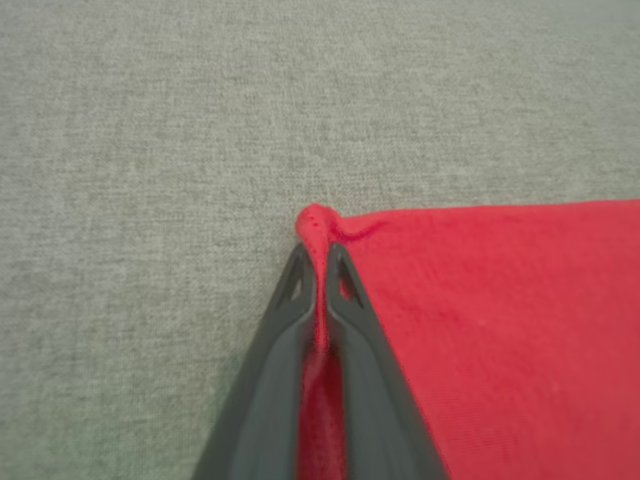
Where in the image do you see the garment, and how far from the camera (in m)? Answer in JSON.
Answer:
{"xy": [577, 336], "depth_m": 0.109}

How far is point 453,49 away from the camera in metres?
0.155

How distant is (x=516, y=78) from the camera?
0.501 ft

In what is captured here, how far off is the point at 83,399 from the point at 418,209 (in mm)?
106

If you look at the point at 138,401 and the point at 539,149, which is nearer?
the point at 138,401

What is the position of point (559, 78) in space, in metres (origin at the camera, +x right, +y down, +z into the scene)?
(0.105, -0.071, 0.157)

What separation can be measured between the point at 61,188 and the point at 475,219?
131 millimetres

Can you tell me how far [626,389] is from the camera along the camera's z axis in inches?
4.06

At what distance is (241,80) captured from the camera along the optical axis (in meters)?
0.130

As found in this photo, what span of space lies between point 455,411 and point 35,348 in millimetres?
107

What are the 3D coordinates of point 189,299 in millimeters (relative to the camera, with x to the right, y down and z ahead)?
(-35, 16, 95)

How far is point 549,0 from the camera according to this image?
0.190 meters

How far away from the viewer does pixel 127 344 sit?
0.089 metres

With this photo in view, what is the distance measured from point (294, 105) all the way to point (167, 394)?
0.326 feet

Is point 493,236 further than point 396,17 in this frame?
No

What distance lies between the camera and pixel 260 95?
0.421ft

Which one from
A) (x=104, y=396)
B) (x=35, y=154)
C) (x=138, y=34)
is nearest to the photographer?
(x=104, y=396)

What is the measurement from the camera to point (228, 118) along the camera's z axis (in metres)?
0.122
